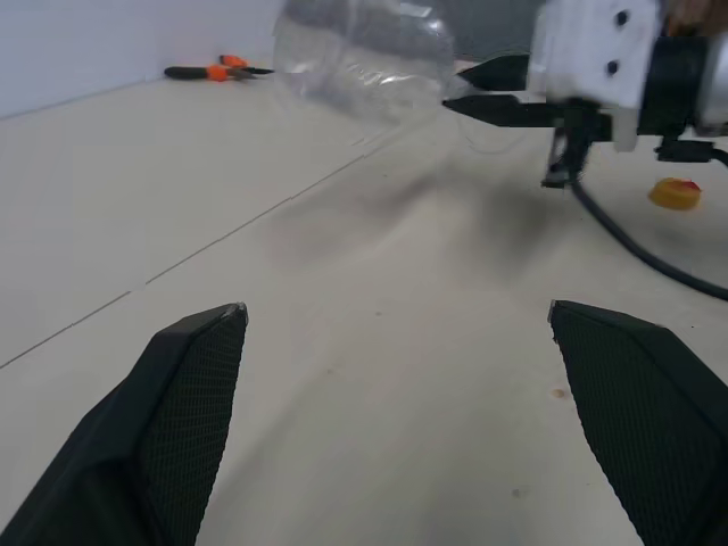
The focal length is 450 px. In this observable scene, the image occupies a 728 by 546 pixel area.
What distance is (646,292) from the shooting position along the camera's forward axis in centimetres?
26.1

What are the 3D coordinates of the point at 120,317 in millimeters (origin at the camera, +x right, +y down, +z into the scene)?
(-138, 25, 250)

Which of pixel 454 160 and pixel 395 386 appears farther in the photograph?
pixel 454 160

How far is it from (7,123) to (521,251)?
589 mm

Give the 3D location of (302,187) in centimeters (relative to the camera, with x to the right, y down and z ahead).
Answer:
(-5.3, -7.4, 38.0)

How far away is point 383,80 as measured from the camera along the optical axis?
0.820ft

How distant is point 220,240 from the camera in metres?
0.315

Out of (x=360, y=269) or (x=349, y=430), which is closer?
(x=349, y=430)

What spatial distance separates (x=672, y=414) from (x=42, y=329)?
11.29 inches

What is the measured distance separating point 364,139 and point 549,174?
24.9 centimetres

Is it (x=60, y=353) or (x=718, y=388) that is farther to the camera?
(x=60, y=353)

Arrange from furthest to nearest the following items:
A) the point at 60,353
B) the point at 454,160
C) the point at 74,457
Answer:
the point at 454,160, the point at 60,353, the point at 74,457

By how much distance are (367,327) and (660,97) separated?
194mm

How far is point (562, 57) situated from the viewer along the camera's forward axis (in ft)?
0.711

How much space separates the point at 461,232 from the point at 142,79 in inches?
22.01

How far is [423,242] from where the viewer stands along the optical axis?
310 mm

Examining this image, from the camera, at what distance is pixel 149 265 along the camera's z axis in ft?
0.951

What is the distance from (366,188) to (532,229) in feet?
0.454

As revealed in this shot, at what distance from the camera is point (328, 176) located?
0.398 m

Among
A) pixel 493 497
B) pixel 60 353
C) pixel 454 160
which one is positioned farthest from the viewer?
pixel 454 160

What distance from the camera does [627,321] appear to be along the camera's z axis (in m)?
0.082

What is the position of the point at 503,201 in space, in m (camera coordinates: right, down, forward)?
(0.110, -0.057, 0.353)

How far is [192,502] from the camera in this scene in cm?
7.0
